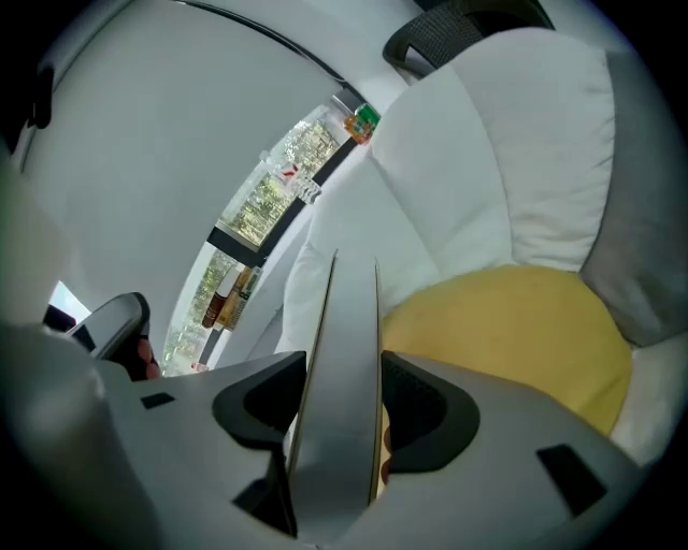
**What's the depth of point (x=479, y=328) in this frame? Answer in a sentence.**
Point (x=479, y=328) appears at a camera distance of 16.8 centimetres.

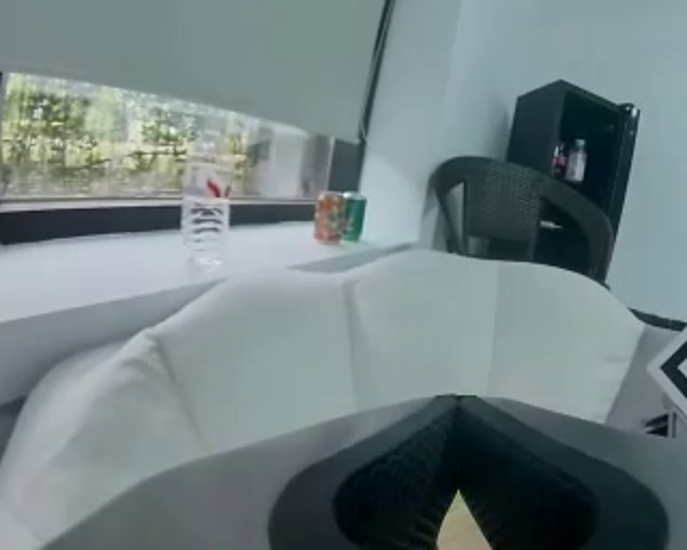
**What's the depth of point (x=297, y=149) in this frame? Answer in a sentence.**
Point (x=297, y=149) appears at a camera distance of 104.6 centimetres.

